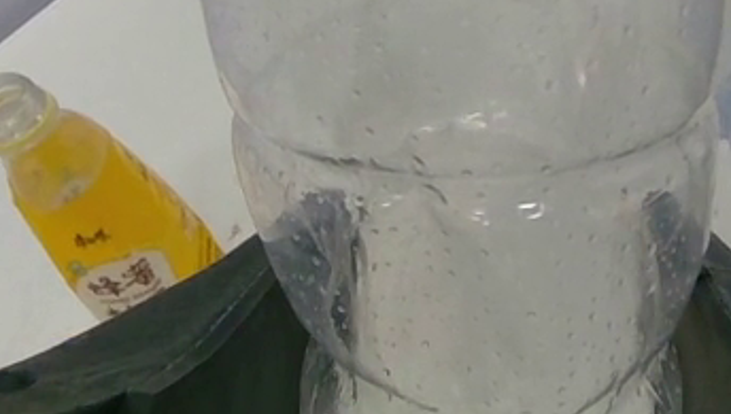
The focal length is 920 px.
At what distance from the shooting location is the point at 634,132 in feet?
0.353

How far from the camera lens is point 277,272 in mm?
112

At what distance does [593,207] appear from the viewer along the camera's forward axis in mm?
108

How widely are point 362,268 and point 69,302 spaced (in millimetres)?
508

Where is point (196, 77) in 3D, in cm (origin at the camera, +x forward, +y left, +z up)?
(65.6, 11.3, 9.0)

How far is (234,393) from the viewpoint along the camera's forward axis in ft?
0.305

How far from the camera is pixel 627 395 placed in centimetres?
11.3

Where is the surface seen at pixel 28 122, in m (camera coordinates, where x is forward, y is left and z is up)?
(0.377, 0.126, 0.034)

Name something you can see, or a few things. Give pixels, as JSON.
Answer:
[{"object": "clear bottle", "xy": [474, 54]}]

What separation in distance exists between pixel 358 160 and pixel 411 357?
0.96 inches

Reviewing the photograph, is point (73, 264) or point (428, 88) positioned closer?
point (428, 88)

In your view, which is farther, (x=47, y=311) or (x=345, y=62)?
(x=47, y=311)

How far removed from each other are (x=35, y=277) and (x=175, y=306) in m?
0.536

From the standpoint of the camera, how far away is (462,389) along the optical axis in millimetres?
113

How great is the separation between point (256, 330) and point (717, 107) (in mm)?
451

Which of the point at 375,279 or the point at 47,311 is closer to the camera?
the point at 375,279

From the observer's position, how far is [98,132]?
1.348ft

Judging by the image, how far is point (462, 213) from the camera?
0.354ft
